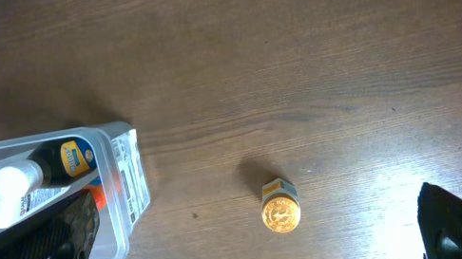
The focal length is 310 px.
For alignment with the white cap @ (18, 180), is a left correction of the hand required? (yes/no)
yes
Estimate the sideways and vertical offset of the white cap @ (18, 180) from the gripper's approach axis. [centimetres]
19.1 to the left / 10.1 down
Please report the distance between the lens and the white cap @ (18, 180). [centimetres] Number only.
25.6
